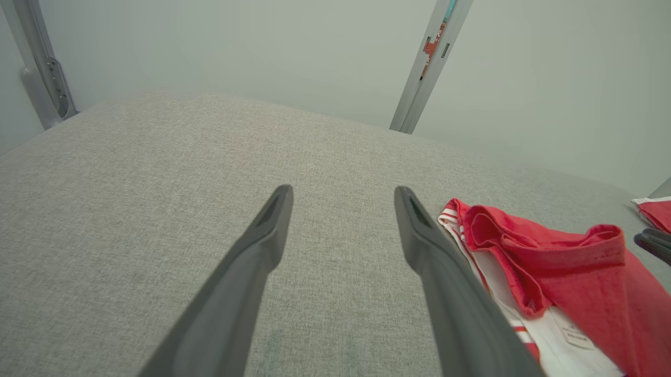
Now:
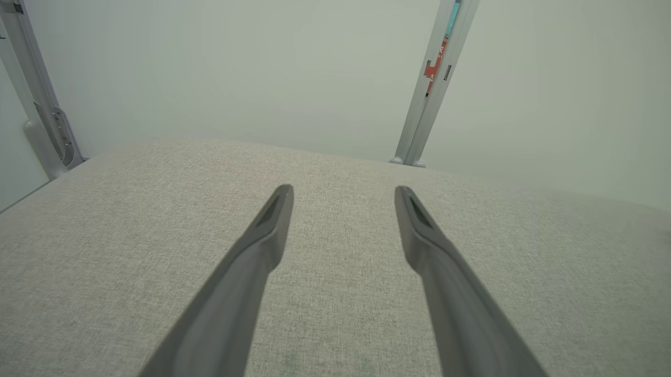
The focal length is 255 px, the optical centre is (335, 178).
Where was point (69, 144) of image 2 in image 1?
[64, 97]
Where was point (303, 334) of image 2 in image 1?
[317, 240]
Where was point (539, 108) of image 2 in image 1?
[526, 92]
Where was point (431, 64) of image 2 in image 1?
[430, 40]
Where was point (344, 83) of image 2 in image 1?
[346, 52]
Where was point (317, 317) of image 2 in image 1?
[328, 229]
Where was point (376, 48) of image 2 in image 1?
[380, 20]
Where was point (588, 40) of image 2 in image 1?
[577, 30]
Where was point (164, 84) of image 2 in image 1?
[166, 39]
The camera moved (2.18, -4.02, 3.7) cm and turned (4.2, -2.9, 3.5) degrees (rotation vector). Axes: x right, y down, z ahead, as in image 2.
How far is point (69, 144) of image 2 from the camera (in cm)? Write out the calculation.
In image 1: (64, 97)
Lens distortion: too large to triangulate
Estimated depth ~ 74.4 cm
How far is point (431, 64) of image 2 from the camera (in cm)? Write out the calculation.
In image 1: (430, 40)
Lens distortion: small
Without the rotation = (430, 40) rotated by (-4.2, 2.9, -3.5) degrees = (433, 55)
Disparity in y = 55 - 64 = -9 px, too small to triangulate
Estimated depth ~ 60.4 cm
